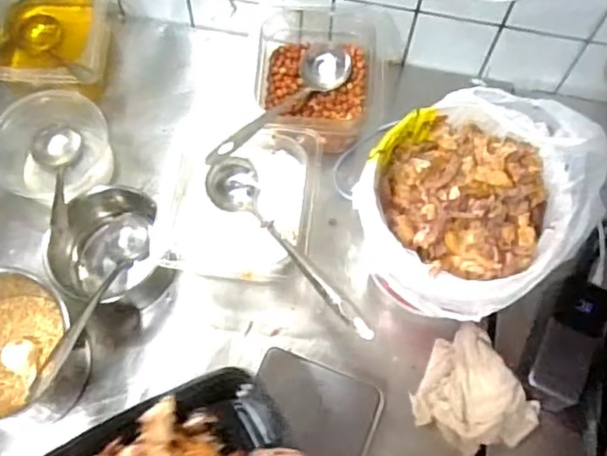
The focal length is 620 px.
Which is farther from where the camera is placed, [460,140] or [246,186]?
[246,186]

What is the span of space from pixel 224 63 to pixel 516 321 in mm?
486

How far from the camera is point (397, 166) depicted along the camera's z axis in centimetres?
63.2

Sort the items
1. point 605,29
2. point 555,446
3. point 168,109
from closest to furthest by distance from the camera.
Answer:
point 555,446
point 605,29
point 168,109

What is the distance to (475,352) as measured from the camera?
0.62 meters

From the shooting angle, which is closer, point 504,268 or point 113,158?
point 504,268

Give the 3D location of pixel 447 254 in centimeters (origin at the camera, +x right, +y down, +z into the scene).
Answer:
(13.5, 2.5, 58.8)

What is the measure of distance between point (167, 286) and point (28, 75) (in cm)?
31.6

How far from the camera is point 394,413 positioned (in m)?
0.65

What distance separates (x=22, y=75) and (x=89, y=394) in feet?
1.30

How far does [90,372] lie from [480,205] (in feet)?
1.44

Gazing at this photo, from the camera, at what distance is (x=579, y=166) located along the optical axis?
57.5 cm

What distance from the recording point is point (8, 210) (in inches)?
29.57

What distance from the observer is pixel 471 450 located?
62.8cm

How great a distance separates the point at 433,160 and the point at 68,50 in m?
0.50

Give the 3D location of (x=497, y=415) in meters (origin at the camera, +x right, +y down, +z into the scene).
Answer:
(0.191, 0.185, 0.613)

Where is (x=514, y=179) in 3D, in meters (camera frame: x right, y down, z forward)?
(0.194, -0.044, 0.579)

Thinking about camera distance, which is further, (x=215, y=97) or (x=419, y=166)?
(x=215, y=97)

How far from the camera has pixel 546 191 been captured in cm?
60.3

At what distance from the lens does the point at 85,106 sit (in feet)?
2.39

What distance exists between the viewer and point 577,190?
1.882 ft

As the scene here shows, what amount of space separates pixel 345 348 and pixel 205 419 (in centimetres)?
18.2

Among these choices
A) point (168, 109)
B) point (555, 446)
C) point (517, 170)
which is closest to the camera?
point (517, 170)
